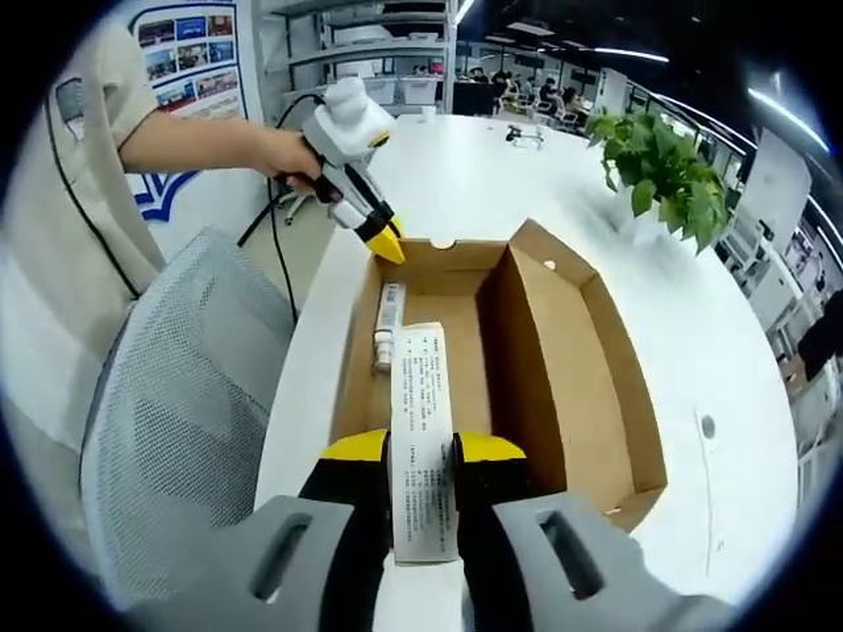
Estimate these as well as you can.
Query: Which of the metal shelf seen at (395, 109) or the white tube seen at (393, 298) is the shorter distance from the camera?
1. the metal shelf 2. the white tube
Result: 2
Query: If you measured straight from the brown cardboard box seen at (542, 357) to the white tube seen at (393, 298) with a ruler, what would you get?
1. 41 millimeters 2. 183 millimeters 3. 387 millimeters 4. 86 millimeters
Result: 2
